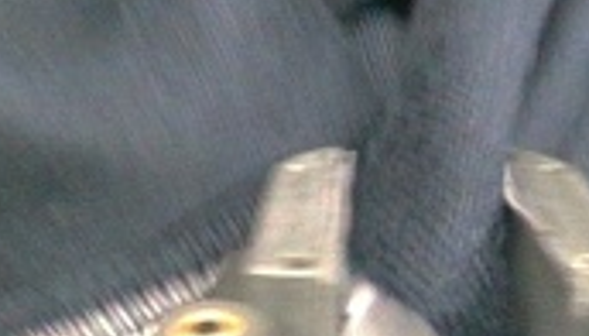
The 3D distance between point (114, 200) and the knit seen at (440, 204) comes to 53 mm.
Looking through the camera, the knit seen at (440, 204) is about 93 mm away.
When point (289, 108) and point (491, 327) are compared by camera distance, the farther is point (289, 108).
